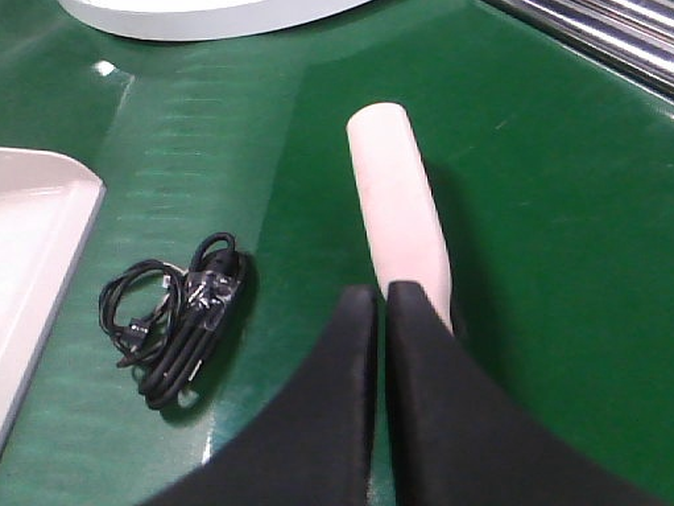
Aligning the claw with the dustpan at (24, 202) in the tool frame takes 250 millimeters left and 121 millimeters down.
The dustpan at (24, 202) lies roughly 433 millimeters from the fingertips.
